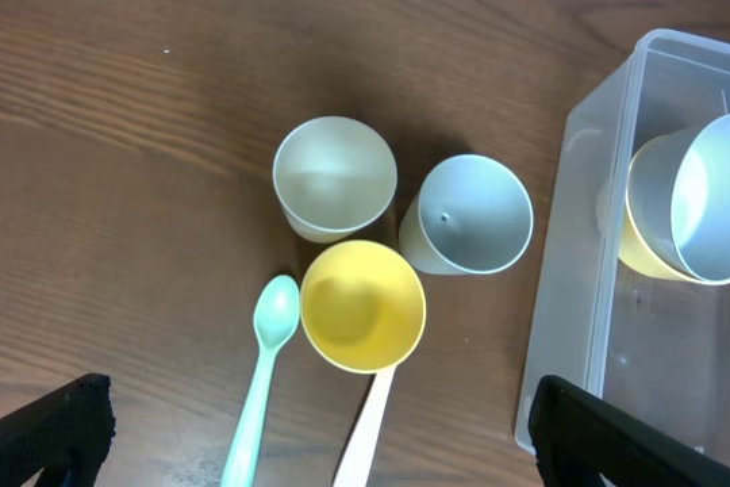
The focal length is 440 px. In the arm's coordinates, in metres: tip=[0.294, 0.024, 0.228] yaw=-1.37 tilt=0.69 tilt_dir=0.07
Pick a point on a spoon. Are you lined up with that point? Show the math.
Spoon: at (277, 309)
Spot straight below the gripper: (277, 362)
Error right in the image ~ -0.001 m
Error up in the image ~ 0.039 m
Image right, in the arm's axes = (cos(yaw), sin(yaw)) = (cos(-1.37), sin(-1.37)) = (0.199, -0.980)
Image up, in the arm's axes = (-sin(yaw), cos(yaw)) = (0.980, 0.199)
Move = error right * image right + error up * image up = -0.001 * (0.199, -0.980) + 0.039 * (0.980, 0.199) = (0.038, 0.009) m
New position = tip + move = (0.294, 0.024) + (0.038, 0.009) = (0.332, 0.033) m
Length of the move = sqrt(0.038**2 + 0.009**2) = 0.039 m
Lined up (within 0.02 m)? 0.039 >= 0.02, so no
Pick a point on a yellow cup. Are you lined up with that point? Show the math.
Yellow cup: at (361, 290)
Spot straight below the gripper: (277, 362)
Error right in the image ~ 0.062 m
Error up in the image ~ 0.055 m
Image right, in the arm's axes = (cos(yaw), sin(yaw)) = (cos(-1.37), sin(-1.37)) = (0.199, -0.980)
Image up, in the arm's axes = (-sin(yaw), cos(yaw)) = (0.980, 0.199)
Move = error right * image right + error up * image up = 0.062 * (0.199, -0.980) + 0.055 * (0.980, 0.199) = (0.066, -0.050) m
New position = tip + move = (0.294, 0.024) + (0.066, -0.050) = (0.360, -0.026) m
Length of the move = sqrt(0.066**2 + (-0.050)**2) = 0.083 m
Lined up (within 0.02 m)? 0.083 >= 0.02, so no
